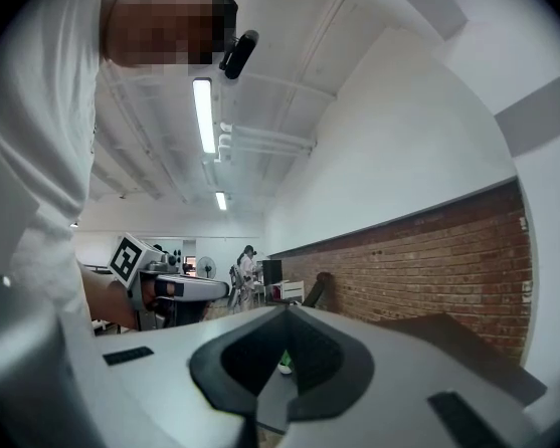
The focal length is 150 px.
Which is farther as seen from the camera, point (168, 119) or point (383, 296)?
point (168, 119)

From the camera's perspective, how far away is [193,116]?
2.092 metres

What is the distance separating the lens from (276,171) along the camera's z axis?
3.352 metres

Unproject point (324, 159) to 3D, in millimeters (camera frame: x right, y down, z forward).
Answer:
(566, -846, 1846)

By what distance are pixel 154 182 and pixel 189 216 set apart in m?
1.715

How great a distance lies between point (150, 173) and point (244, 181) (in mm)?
2931

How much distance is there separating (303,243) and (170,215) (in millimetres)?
5239

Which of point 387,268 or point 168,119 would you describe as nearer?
point 387,268

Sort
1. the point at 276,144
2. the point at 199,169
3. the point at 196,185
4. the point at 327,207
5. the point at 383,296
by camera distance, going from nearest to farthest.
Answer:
the point at 383,296 → the point at 327,207 → the point at 276,144 → the point at 199,169 → the point at 196,185

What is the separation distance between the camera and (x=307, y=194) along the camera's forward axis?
2323 millimetres

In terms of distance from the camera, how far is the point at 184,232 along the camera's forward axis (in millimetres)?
5037

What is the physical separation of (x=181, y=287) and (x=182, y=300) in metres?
0.019

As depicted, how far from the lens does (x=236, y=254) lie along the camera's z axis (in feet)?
17.133

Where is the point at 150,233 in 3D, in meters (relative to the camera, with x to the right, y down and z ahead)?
(-4.837, 0.296, 4.694)

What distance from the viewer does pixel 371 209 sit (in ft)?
3.670

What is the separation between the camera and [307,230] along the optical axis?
2.301m

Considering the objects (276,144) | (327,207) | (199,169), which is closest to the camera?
(327,207)

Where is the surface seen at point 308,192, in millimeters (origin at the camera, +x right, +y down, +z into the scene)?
(430, -489, 2283)

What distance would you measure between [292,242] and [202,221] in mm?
3910

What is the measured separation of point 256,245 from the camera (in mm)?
5456

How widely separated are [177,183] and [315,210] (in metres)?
4.273

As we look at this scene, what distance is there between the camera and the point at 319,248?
215.8 cm
